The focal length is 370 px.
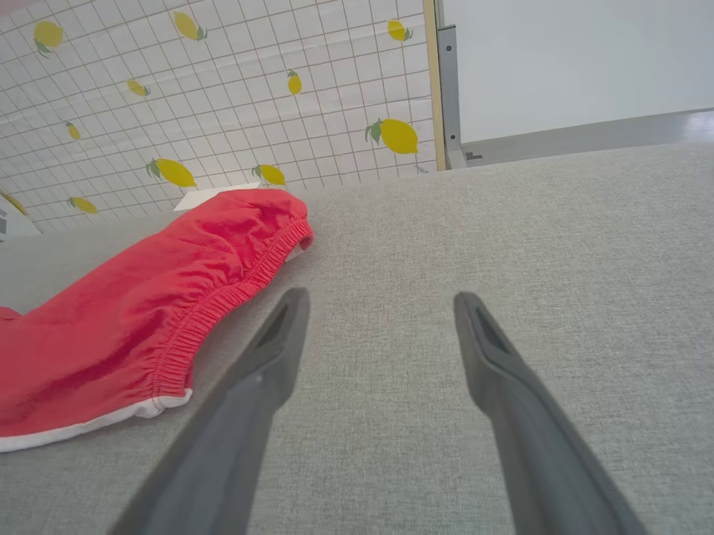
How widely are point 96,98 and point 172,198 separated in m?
0.28

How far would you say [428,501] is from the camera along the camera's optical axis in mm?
163

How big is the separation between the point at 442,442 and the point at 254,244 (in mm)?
190

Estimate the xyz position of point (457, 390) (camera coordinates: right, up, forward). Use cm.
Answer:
(5.4, -6.6, 19.5)

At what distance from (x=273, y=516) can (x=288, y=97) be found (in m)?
0.81

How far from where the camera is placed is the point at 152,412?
217 mm

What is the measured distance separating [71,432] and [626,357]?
0.32 metres

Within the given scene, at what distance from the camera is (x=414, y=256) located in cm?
28.1

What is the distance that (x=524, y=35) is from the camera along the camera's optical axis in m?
0.83

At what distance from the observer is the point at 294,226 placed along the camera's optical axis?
0.29 metres

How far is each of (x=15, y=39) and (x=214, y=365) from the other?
1002 millimetres

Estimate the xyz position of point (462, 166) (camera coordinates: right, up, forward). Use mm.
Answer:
(266, 255, 915)

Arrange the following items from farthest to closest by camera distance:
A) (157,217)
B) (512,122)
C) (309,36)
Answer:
1. (512,122)
2. (309,36)
3. (157,217)

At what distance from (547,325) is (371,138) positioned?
0.73 meters

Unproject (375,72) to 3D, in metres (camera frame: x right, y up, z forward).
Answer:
(0.039, 0.403, 0.754)

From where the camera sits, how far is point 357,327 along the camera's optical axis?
24.1cm

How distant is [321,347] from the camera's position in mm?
236

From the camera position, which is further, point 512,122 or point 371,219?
point 512,122

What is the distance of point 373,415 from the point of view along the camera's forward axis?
196 mm

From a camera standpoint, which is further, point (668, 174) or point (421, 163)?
point (421, 163)

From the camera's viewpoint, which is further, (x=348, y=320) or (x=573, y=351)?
(x=348, y=320)

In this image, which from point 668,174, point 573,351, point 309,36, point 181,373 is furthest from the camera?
point 309,36

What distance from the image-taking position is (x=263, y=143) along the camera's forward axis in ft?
2.92
